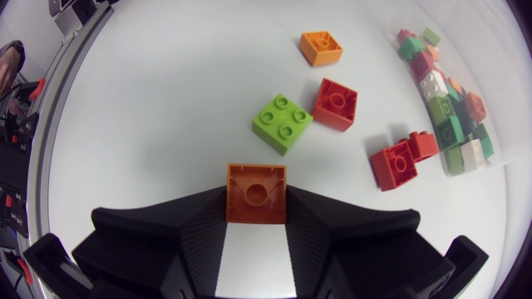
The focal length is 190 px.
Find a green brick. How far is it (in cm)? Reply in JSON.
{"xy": [279, 124], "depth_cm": 12.9}
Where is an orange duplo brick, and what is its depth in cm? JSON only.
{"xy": [255, 204], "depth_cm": 9.0}
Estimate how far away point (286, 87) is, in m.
0.163
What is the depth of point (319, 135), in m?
0.147
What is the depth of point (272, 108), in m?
0.134
